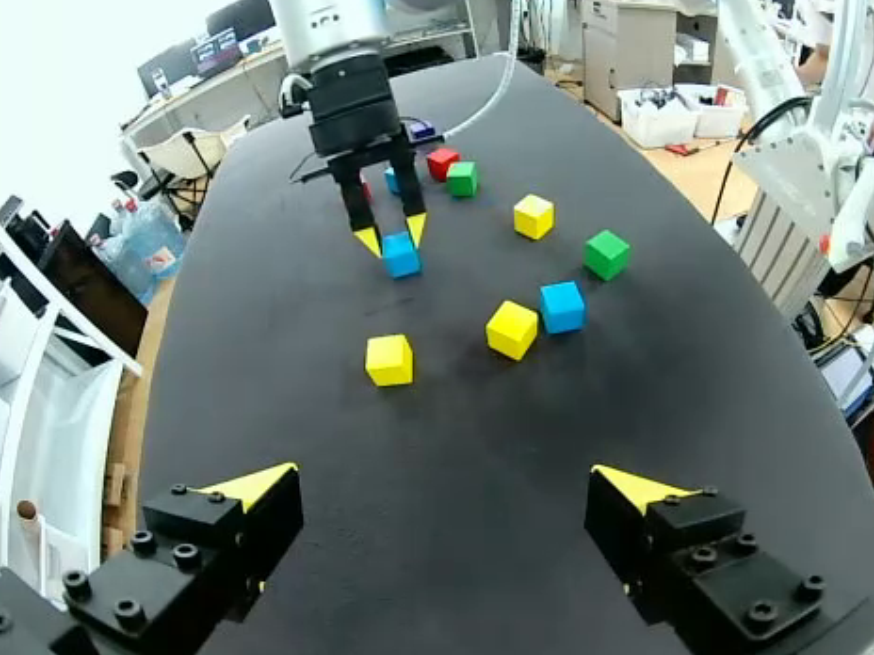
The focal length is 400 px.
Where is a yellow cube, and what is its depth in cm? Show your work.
Position in the image: (513, 322)
Opposite edges: (500, 350), (524, 307)
Size in the image = √((524 − 500)² + (350 − 307)²) = 49 px
Actual size ≈ 3.9 cm
Distance from the camera = focal length × actual size ÷ size in the image = 400 × 3.9 ÷ 49 = 31.8 cm
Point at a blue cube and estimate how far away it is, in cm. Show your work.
Position in the image: (564, 309)
Opposite edges: (559, 283), (566, 331)
Size in the image = √((566 − 559)² + (331 − 283)²) = 49 px
Actual size ≈ 4.0 cm
Distance from the camera = focal length × actual size ÷ size in the image = 400 × 4.0 ÷ 49 = 32.7 cm
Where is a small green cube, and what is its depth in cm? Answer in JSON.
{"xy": [605, 256], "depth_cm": 33.0}
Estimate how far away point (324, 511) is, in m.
0.272
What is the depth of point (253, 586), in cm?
7.8
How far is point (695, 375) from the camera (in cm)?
27.8
